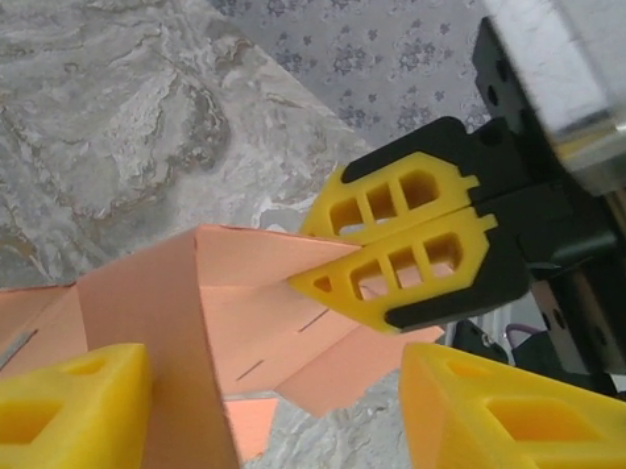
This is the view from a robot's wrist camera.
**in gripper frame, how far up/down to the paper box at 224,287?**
24 millimetres down

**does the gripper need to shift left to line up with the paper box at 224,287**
Yes

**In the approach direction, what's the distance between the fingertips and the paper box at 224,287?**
Approximately 56 millimetres

